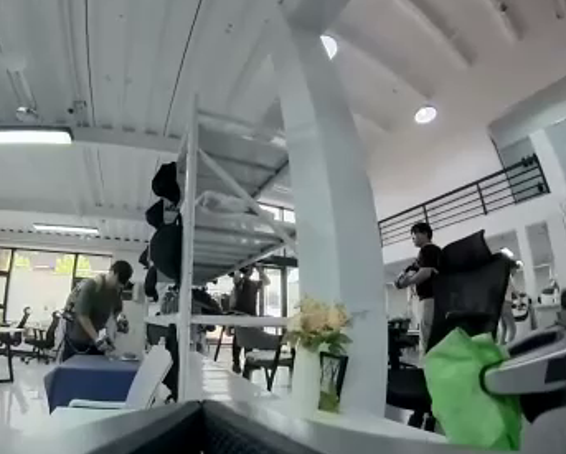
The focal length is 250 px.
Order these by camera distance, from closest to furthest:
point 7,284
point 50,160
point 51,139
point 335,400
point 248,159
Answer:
point 335,400 < point 248,159 < point 51,139 < point 50,160 < point 7,284

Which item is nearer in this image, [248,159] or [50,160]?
[248,159]

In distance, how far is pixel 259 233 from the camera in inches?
49.32

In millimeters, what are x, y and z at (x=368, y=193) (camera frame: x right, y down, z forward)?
(343, -135, 1046)

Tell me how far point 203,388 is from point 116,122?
100.43 inches

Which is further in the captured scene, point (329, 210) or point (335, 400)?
point (329, 210)

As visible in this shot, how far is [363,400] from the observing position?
0.711m

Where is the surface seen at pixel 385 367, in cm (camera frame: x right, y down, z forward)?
(38.7, 46.7, 80.7)

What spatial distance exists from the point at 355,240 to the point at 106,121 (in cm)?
253.1

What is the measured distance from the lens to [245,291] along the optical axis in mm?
3838

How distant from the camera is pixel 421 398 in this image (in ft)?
2.745

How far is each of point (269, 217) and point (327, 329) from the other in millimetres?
605

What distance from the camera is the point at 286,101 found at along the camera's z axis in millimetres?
1268

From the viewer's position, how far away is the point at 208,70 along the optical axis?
1921mm

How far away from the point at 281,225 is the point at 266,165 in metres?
0.513

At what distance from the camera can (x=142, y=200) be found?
3561 millimetres

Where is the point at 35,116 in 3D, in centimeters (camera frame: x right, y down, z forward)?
(-181.2, -102.1, 131.5)

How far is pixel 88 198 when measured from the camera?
313.6 cm

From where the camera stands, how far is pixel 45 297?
2.936 m

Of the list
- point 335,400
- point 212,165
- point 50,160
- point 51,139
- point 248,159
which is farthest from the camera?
point 50,160

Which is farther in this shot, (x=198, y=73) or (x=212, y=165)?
(x=198, y=73)

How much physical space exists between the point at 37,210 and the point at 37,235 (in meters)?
0.942

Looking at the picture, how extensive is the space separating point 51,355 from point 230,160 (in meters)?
4.706
